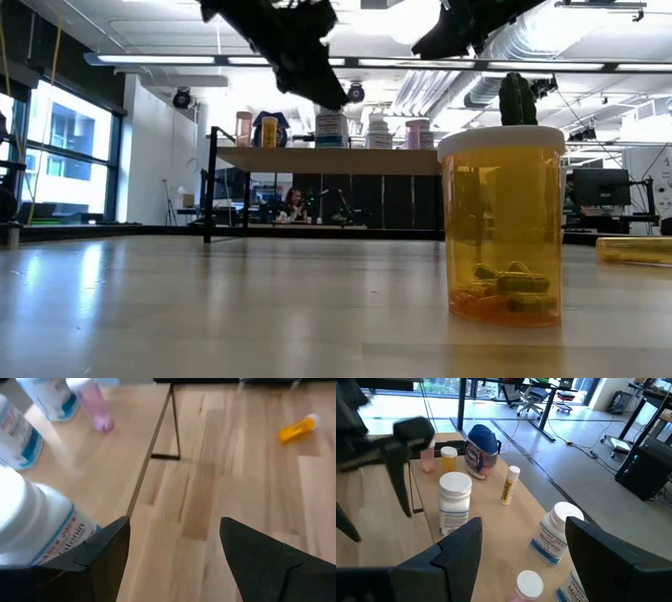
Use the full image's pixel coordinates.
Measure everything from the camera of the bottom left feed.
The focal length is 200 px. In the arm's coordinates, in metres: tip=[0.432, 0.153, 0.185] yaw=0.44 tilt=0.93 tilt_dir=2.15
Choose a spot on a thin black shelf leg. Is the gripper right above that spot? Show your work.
Thin black shelf leg: pixel (177, 431)
Where the gripper would land: (196, 583)
Offset right in the image ≈ -0.012 m
Offset up in the image ≈ 0.292 m
Image right, in the arm's axes = (cos(yaw), sin(yaw)) = (cos(0.44), sin(0.44)) = (0.905, 0.426)
Image up, in the arm's axes = (-sin(yaw), cos(yaw)) = (-0.426, 0.905)
Move = offset right * image right + offset up * image up = -0.012 * (0.905, 0.426) + 0.292 * (-0.426, 0.905) = (-0.135, 0.259) m
New position = tip + move = (0.432, 0.153) + (-0.135, 0.259) = (0.297, 0.412) m
Length of the move = sqrt((-0.135)^2 + 0.259^2) = 0.292 m
Lined up (within 0.02 m)? 0.292 >= 0.02, so no
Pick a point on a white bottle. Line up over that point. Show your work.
White bottle: pixel (11, 515)
Where the gripper would land: (196, 583)
Offset right in the image ≈ -0.095 m
Offset up in the image ≈ 0.008 m
Image right, in the arm's axes = (cos(yaw), sin(yaw)) = (cos(0.44), sin(0.44)) = (0.905, 0.426)
Image up, in the arm's axes = (-sin(yaw), cos(yaw)) = (-0.426, 0.905)
Move = offset right * image right + offset up * image up = -0.095 * (0.905, 0.426) + 0.008 * (-0.426, 0.905) = (-0.089, -0.033) m
New position = tip + move = (0.432, 0.153) + (-0.089, -0.033) = (0.343, 0.120) m
Length of the move = sqrt((-0.089)^2 + (-0.033)^2) = 0.095 m
Already lined up (within 0.02 m)? 0.095 >= 0.02, so no
